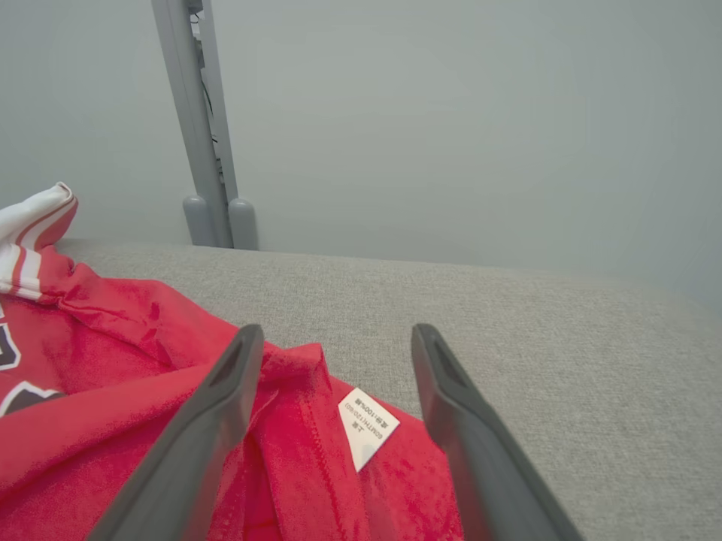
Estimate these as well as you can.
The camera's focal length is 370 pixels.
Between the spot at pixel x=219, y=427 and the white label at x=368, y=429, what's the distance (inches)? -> Approx. 4.0 inches.
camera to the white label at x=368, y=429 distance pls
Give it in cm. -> Approx. 16.0 centimetres.
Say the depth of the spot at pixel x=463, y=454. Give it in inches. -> Approx. 2.8 inches.
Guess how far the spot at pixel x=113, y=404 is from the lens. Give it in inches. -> Approx. 4.4 inches.
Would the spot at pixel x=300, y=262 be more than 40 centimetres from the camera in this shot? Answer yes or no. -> No.
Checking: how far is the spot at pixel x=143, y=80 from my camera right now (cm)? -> Approx. 46.5 centimetres.
